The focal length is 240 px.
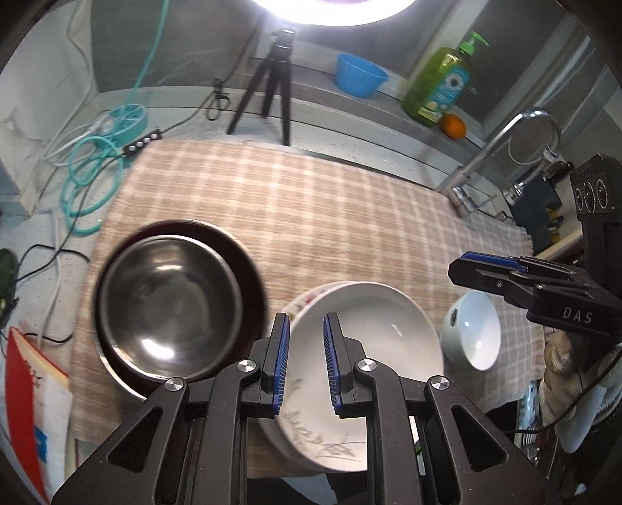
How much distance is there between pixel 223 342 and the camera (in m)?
0.159

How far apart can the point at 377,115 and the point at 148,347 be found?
543mm

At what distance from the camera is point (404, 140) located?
1.543 ft

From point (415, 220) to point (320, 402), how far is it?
1.022ft

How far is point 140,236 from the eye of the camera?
6.16 inches

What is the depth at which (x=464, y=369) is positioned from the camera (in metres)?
0.229

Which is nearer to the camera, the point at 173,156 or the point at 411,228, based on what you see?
the point at 173,156

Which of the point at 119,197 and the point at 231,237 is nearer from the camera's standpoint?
the point at 231,237

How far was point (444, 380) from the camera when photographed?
6.5 centimetres

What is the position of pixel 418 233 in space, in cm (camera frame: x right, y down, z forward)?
(17.8, -3.9, 35.1)

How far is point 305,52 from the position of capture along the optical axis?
38.6cm

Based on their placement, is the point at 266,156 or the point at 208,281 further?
the point at 266,156

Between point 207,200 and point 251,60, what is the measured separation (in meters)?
0.350

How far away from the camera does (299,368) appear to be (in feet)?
0.621

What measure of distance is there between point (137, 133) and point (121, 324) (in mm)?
367

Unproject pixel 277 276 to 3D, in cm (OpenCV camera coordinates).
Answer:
(-3.1, 2.0, 25.2)

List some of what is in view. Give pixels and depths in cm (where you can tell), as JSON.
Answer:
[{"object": "tap", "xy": [483, 155], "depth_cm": 32.2}, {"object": "blue basin", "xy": [360, 78], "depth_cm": 35.8}, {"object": "green soap bottle", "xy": [439, 82], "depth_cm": 33.8}, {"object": "tripod", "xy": [278, 86]}, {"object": "orange", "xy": [455, 126], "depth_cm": 44.8}, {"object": "red book", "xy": [27, 408]}]

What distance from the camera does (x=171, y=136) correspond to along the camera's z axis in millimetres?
335
